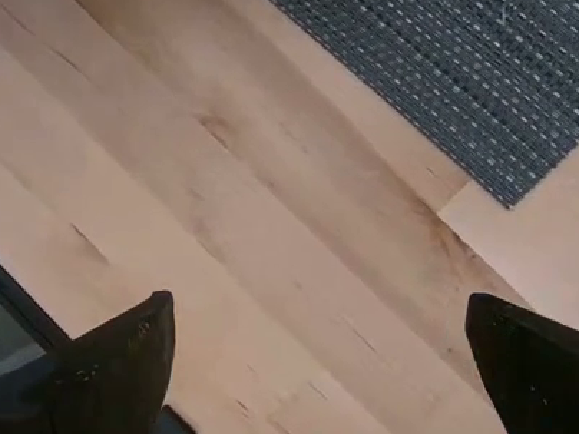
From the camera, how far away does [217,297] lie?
0.241 metres

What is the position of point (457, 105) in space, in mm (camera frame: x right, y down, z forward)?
(71, -47, 199)

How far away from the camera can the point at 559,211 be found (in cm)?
19.6

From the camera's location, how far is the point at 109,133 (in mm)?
242

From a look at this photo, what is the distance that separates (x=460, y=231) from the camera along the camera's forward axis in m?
0.207

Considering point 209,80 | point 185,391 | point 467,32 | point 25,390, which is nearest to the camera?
point 25,390

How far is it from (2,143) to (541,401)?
283 millimetres

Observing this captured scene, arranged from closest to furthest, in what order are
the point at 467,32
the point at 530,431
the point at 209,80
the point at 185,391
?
the point at 530,431, the point at 467,32, the point at 209,80, the point at 185,391

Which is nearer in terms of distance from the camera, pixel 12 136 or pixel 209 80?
pixel 209 80

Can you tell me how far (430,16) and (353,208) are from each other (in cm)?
8.8

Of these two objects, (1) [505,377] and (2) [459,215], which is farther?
(2) [459,215]

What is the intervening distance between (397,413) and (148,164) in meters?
0.178

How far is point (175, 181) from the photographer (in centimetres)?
23.7

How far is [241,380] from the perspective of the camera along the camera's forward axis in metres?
0.245

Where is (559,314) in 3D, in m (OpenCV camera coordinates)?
(0.118, 0.043, 0.202)

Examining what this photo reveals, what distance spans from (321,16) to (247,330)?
15.5cm

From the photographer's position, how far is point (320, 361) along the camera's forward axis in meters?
0.233

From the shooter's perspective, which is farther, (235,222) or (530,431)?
(235,222)

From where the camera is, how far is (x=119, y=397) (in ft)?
0.245

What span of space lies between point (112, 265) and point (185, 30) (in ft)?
0.424

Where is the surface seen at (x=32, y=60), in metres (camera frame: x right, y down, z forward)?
(-0.137, -0.083, 0.247)

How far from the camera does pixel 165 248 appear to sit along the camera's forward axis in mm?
245
